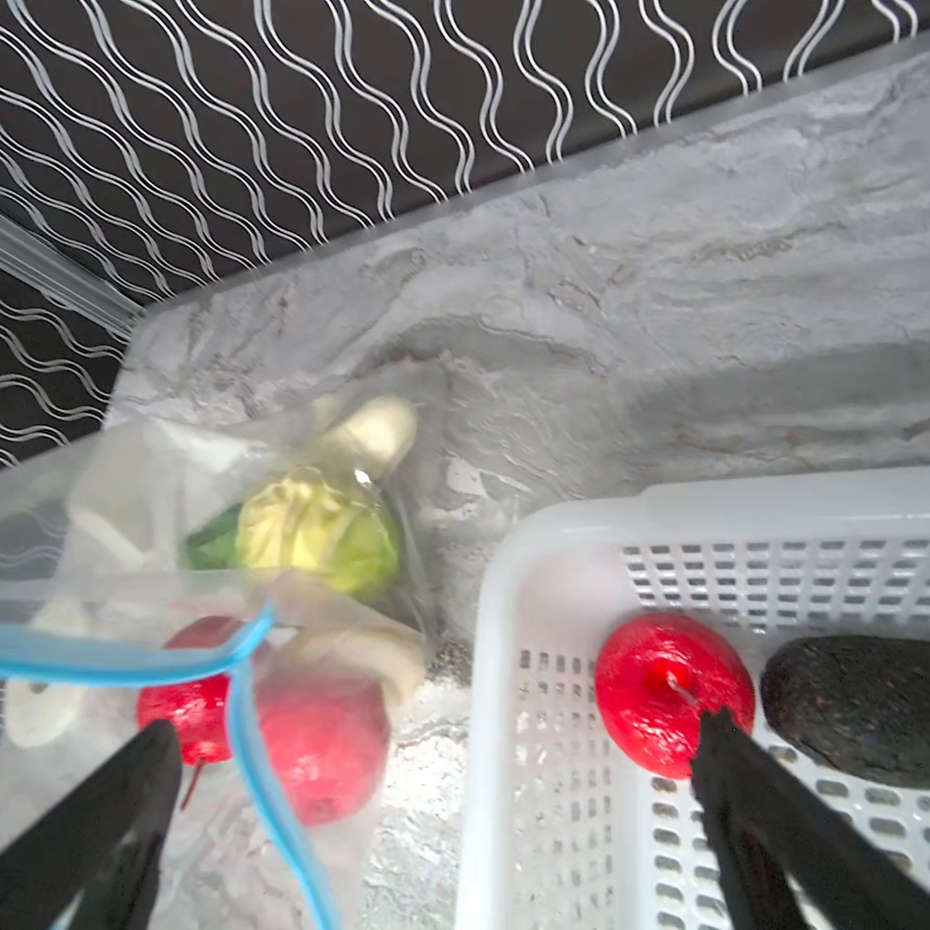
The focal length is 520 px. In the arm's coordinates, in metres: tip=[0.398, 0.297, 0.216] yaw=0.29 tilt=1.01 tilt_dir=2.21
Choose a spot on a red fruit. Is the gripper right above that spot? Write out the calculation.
Red fruit: pixel (669, 673)
Going straight down, the gripper lands at: (609, 731)
Error right in the image ≈ 0.027 m
Error up in the image ≈ 0.019 m
Image right, in the arm's axes = (cos(yaw), sin(yaw)) = (cos(0.29), sin(0.29)) = (0.958, 0.286)
Image up, in the arm's axes = (-sin(yaw), cos(yaw)) = (-0.286, 0.958)
Move = error right * image right + error up * image up = 0.027 * (0.958, 0.286) + 0.019 * (-0.286, 0.958) = (0.020, 0.026) m
New position = tip + move = (0.398, 0.297) + (0.020, 0.026) = (0.418, 0.323) m
Distance to move = sqrt(0.020^2 + 0.026^2) = 0.033 m
Lined up (within 0.02 m)? 0.033 >= 0.02, so no
